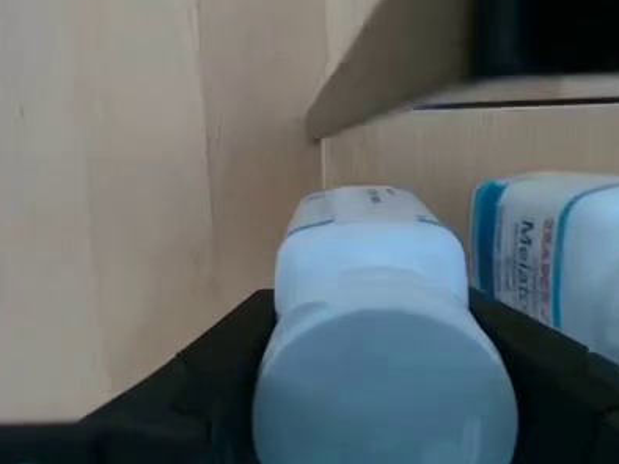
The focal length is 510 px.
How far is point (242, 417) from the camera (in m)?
0.075
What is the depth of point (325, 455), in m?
0.071
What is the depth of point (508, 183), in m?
0.146
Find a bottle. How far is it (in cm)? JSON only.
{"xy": [387, 416], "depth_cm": 7.0}
